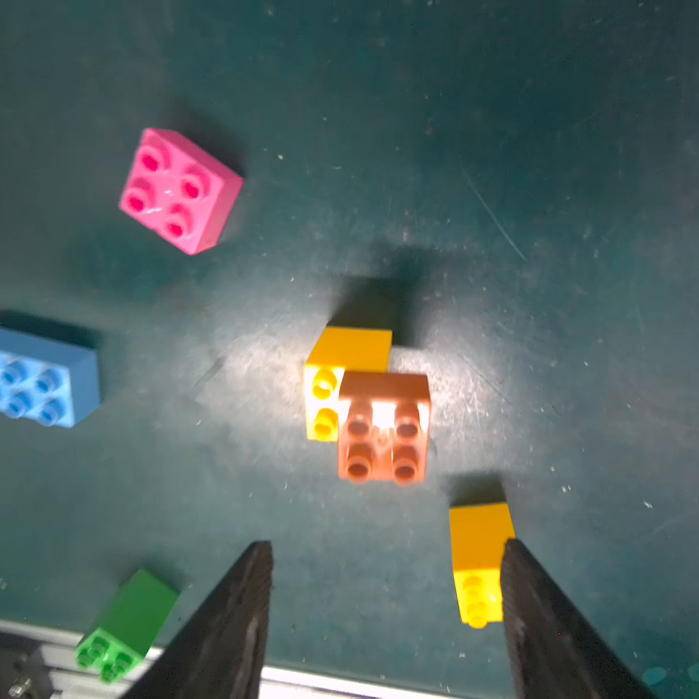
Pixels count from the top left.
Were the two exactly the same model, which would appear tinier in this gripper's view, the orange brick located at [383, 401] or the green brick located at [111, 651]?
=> the green brick
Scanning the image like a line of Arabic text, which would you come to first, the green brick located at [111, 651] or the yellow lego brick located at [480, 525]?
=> the yellow lego brick
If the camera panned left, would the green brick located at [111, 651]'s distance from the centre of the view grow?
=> no
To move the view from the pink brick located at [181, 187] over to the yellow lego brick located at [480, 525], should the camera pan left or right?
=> right
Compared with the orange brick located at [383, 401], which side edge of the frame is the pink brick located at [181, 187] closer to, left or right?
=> left
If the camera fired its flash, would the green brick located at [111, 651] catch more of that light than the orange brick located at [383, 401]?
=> no
